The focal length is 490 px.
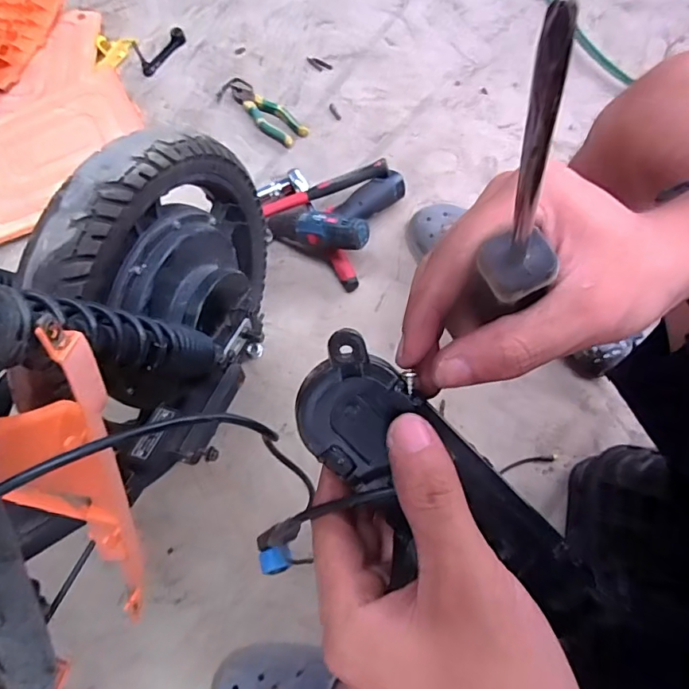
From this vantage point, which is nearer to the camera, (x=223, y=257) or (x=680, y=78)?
(x=680, y=78)

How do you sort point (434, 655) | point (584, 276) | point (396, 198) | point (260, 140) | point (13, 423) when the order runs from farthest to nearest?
1. point (260, 140)
2. point (396, 198)
3. point (13, 423)
4. point (584, 276)
5. point (434, 655)

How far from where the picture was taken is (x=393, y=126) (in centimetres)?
90.6

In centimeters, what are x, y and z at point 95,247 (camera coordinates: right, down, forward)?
(-20.0, -7.8, 39.1)

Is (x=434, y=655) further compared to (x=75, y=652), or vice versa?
(x=75, y=652)

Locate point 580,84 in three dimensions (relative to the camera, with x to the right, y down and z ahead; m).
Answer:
(0.440, -0.484, 0.909)

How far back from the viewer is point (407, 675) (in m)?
0.15

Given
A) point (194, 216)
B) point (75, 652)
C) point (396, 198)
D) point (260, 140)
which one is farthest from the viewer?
point (260, 140)

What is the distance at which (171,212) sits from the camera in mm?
499

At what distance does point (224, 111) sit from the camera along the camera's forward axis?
93.3cm

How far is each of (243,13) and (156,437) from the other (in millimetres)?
987

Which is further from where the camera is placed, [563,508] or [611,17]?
[611,17]

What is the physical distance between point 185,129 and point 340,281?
46.3 cm

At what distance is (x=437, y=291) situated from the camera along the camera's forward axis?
0.18 meters

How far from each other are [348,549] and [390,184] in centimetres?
69.7

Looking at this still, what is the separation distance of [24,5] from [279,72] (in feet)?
1.84

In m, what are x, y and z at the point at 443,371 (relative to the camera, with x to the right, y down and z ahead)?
(0.036, 0.010, 0.177)

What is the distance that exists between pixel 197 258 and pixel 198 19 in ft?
2.62

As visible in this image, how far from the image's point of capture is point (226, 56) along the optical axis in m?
0.99

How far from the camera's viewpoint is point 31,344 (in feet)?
0.82

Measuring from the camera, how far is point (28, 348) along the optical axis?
0.25 meters

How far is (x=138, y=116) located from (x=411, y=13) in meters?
0.59

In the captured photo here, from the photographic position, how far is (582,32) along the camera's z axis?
94.3cm
